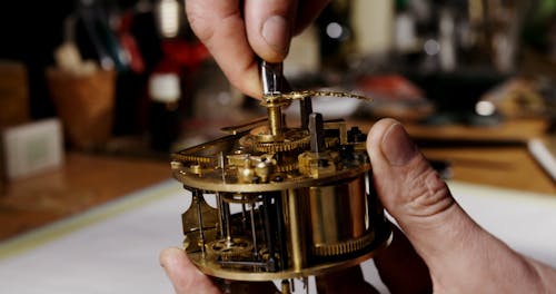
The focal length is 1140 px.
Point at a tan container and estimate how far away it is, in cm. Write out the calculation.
Location: (83, 106)
Edge pixels: (73, 74), (98, 148)
Size in the image = √((98 − 73)² + (148 − 74)²) = 78 px
Physical size ≈ 10.1 cm
Distance from the camera = focal length × physical size ÷ size in the image = 1140 × 10.1 ÷ 78 = 147.6 cm
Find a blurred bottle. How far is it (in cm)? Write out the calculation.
Location: (164, 109)
Edge pixels: (161, 150), (166, 72)
Size in the image = √((166 − 161)² + (150 − 72)²) = 78 px
Physical size ≈ 9.9 cm
Distance from the camera = focal length × physical size ÷ size in the image = 1140 × 9.9 ÷ 78 = 144.7 cm
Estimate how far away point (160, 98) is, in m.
1.44
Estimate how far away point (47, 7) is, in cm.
157.6
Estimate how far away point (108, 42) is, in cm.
153.4
